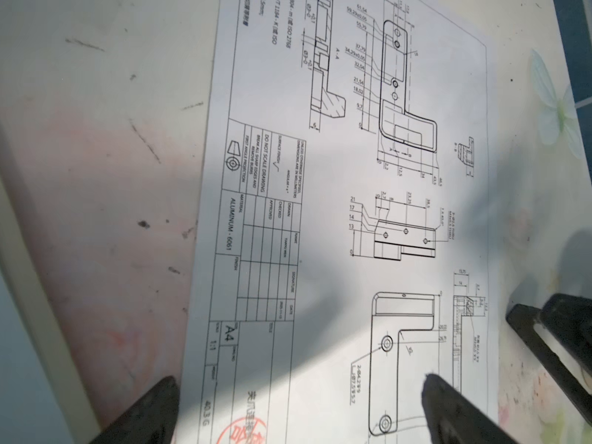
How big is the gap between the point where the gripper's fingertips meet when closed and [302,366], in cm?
2.7

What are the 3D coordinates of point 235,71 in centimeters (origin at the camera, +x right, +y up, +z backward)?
(-2.8, 6.4, -12.0)

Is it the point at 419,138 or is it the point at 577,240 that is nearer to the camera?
the point at 419,138

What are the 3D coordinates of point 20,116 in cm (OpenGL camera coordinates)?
(-9.2, 3.3, -8.7)

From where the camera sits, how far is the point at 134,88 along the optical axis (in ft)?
0.335

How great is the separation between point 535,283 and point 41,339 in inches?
12.42

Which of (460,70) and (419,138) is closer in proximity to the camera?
(419,138)

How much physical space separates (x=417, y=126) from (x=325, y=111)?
2.75 inches

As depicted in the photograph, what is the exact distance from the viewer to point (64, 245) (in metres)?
0.087

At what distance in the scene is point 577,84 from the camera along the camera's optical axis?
0.963 ft

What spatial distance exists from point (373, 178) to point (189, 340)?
12.2cm

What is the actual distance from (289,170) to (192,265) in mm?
61

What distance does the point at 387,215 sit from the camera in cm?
14.8

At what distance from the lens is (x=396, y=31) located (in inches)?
6.56

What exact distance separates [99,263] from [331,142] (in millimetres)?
115

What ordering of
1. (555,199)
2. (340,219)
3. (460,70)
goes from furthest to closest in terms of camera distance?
(555,199), (460,70), (340,219)

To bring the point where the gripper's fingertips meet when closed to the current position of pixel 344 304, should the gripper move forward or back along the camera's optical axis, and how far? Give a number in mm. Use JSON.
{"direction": "forward", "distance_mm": 39}

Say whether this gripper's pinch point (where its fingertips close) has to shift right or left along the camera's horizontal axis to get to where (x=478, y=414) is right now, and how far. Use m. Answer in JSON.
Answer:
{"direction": "right", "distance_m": 0.051}

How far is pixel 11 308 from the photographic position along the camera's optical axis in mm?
79

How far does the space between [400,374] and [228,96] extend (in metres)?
0.166

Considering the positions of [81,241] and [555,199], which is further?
[555,199]

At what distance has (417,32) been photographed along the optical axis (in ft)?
0.574

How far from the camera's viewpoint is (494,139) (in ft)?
0.660

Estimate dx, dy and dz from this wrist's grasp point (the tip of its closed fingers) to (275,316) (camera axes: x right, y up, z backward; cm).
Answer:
(-1.0, 1.6, -2.3)

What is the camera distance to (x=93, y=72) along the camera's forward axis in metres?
0.097

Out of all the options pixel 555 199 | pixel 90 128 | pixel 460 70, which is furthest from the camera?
pixel 555 199

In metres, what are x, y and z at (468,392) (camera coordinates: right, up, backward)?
(0.119, -0.109, -0.161)
